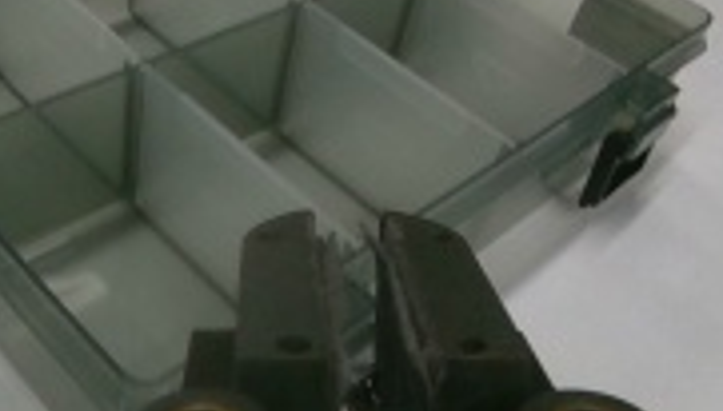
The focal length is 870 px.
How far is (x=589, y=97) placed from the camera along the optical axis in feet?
0.66

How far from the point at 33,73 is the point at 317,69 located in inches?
2.73

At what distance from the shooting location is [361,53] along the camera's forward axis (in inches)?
7.88

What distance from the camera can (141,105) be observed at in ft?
0.58

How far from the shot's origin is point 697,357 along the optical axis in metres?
0.21

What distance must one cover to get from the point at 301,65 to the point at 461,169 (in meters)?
0.05

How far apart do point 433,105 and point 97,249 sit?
0.264 ft

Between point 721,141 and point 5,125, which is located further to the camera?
point 721,141

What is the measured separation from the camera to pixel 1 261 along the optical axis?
13.3 cm

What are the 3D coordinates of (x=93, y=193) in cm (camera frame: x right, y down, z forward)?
(-6.1, -0.3, 19.0)

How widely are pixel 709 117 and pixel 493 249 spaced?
10.9 centimetres

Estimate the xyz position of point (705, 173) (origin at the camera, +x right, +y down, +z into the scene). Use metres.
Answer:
(0.099, -0.009, 0.266)

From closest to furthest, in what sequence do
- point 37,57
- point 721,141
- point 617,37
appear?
1. point 37,57
2. point 617,37
3. point 721,141

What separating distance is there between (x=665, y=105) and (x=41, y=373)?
0.538ft

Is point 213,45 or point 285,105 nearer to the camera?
point 213,45

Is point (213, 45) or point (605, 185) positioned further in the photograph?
point (605, 185)

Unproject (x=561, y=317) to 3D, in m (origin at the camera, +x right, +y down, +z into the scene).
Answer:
(0.046, 0.027, 0.211)

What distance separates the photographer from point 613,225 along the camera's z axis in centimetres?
23.9

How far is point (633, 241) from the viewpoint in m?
0.24

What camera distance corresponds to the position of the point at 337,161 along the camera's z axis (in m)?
0.22

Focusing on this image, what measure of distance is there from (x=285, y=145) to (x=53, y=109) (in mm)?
76

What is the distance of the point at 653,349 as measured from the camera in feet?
0.69

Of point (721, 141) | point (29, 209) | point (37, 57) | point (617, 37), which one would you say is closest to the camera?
point (29, 209)
